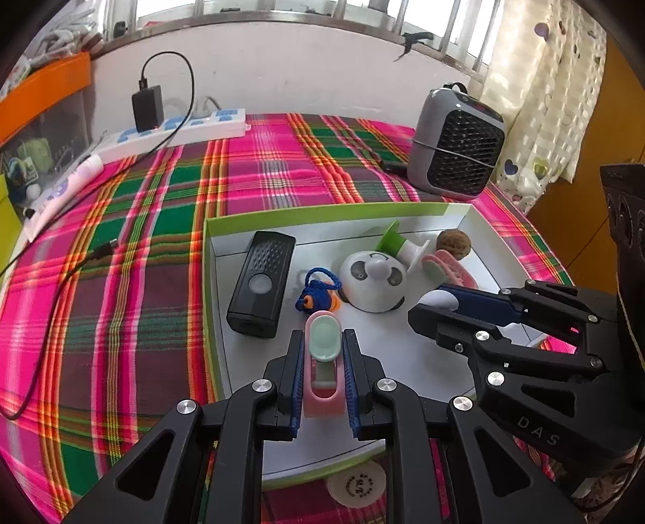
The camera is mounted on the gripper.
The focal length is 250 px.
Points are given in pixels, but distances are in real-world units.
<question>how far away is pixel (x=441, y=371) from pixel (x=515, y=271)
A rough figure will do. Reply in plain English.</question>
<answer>Roughly 12 cm in a straight line.</answer>
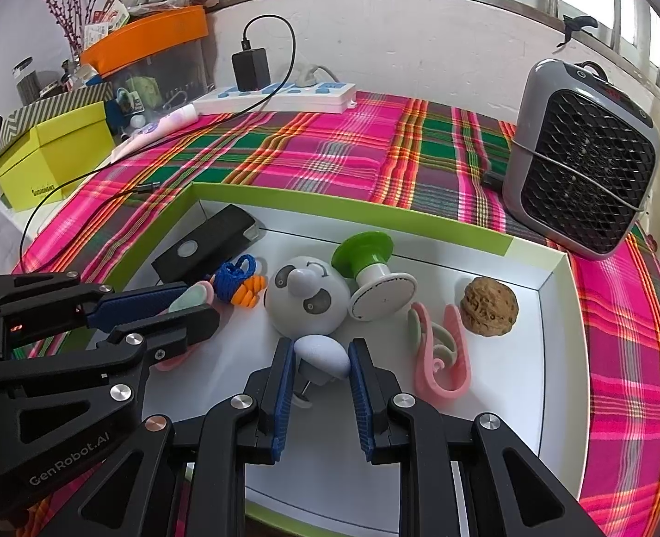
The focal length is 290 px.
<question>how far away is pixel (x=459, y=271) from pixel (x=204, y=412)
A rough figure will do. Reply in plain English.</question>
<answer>Roughly 16 cm in a straight line.</answer>
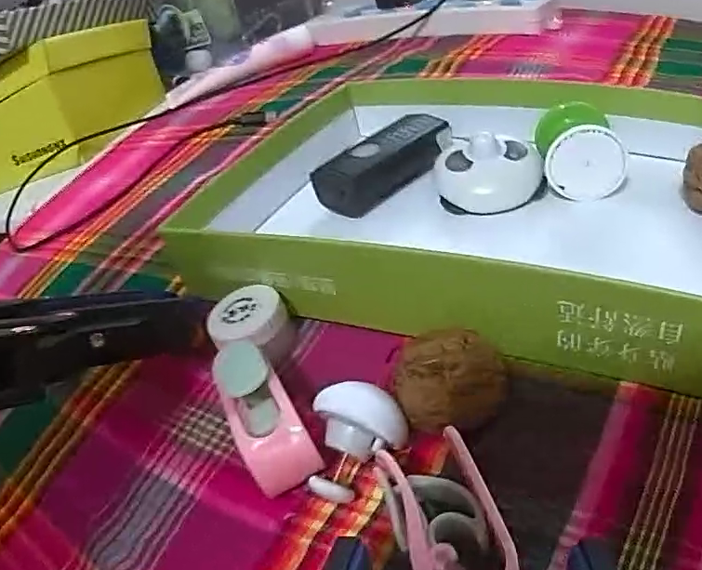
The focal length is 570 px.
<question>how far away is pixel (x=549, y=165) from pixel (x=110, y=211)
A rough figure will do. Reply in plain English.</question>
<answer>Roughly 28 cm in a straight line.</answer>
